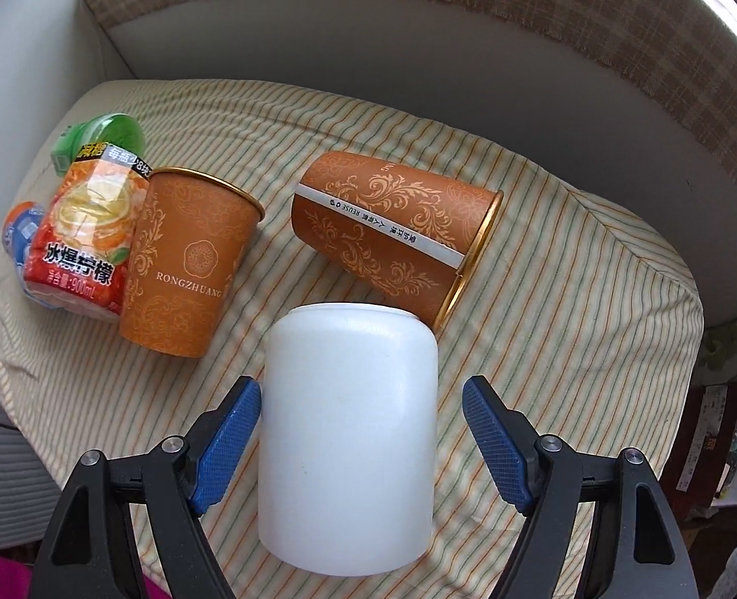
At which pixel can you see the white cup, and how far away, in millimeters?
(347,437), 89 millimeters

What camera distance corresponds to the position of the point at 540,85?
0.18m

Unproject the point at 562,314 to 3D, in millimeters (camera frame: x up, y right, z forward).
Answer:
(-9, 111, 156)

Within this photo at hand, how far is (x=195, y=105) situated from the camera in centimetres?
21.7

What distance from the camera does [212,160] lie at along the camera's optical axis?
0.653 feet

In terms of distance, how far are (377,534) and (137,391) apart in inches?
6.73

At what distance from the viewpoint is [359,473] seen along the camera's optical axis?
86mm

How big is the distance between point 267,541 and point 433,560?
0.10 m

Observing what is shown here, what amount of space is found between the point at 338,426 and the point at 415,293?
0.06 metres

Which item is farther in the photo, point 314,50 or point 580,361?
point 314,50

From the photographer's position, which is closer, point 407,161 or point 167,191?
point 167,191

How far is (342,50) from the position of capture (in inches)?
9.04

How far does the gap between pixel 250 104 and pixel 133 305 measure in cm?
18.8

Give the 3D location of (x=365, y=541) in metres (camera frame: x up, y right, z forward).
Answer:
(-0.077, 0.000, 0.079)

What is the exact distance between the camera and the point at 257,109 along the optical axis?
208mm

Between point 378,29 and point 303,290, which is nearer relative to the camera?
point 303,290

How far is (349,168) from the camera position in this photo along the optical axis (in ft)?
0.42

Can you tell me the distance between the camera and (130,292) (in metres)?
0.12
